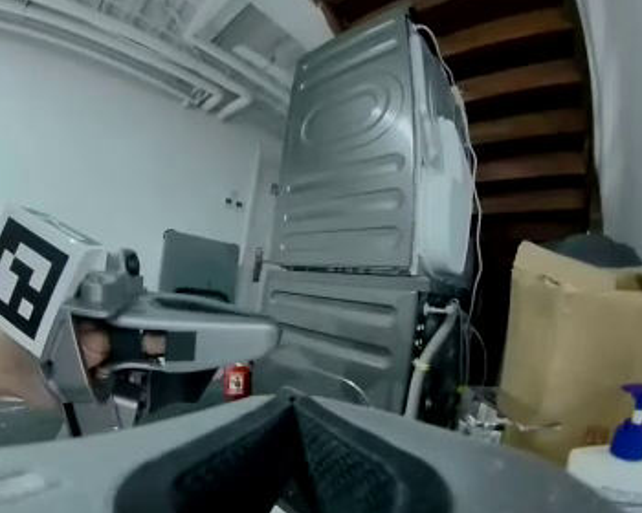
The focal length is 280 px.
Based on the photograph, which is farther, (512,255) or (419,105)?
(512,255)

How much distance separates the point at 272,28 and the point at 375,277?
1989mm

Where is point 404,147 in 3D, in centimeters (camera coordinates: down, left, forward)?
(-26.8, -20.8, 64.9)

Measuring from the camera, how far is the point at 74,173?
1.426m

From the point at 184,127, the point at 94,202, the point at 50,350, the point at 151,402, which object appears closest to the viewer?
the point at 50,350

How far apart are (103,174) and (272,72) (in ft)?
4.784

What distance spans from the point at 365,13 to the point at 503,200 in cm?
160.1

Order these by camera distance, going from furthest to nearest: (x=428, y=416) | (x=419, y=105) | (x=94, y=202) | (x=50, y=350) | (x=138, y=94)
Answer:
(x=138, y=94), (x=94, y=202), (x=419, y=105), (x=428, y=416), (x=50, y=350)

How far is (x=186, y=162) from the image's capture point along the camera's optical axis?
2.074 m

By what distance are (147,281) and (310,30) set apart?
2.071 meters

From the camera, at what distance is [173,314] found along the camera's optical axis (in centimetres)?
14.5

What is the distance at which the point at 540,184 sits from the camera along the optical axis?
1.675m

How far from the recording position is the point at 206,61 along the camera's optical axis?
5.794ft

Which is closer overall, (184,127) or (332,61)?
(332,61)

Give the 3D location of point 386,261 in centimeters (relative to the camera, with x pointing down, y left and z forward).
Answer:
(1.1, -15.2, 64.1)

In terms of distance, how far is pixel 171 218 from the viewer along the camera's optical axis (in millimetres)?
1980

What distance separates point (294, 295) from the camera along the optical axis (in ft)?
2.642

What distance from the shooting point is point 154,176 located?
1873 millimetres

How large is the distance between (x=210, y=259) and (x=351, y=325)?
170.3cm

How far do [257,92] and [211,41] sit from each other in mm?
584

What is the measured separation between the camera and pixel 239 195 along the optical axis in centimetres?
248.6

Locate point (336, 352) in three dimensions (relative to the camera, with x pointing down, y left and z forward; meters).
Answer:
(0.244, -0.041, 0.682)

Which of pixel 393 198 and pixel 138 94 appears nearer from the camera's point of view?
pixel 393 198
